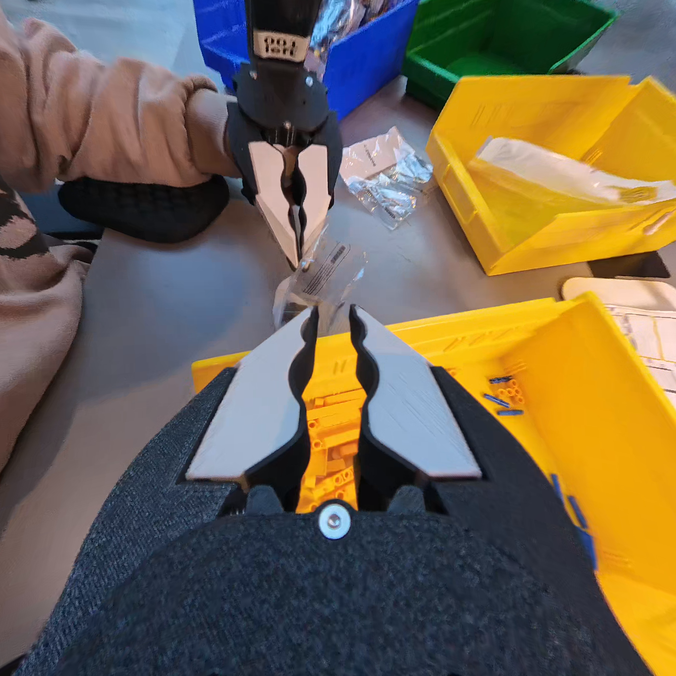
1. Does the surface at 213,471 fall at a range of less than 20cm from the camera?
yes
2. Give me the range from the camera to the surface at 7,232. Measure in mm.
Its depth is about 220mm.
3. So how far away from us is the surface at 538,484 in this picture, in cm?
It's about 6.2cm away.
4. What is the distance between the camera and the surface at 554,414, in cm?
It's about 24.6cm away.
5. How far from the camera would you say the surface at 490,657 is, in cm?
Depth: 3.8cm.
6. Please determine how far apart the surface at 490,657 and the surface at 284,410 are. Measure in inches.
My estimate is 2.3in.
